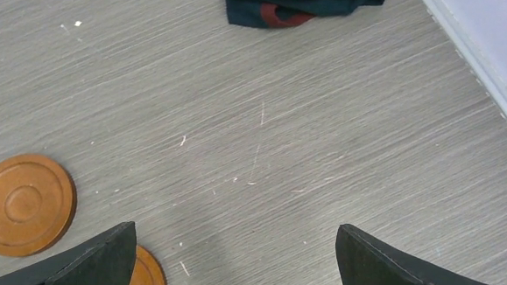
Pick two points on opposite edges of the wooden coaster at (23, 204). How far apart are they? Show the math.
Actual size ~ 10.7 cm
Opposite edges: (23, 155), (23, 255)
Apparent size = 255 - 155 = 100 px
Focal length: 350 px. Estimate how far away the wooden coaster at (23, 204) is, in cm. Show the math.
Distance = focal length * actual size / apparent size = 350 * 10.7 / 100 = 37.4 cm
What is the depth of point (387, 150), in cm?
36.3
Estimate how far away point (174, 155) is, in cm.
37.2
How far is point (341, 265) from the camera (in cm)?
14.2
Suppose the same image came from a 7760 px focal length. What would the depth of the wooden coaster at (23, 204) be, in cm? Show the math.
Distance = focal length * actual size / apparent size = 7760 * 10.7 / 100 = 830.3 cm
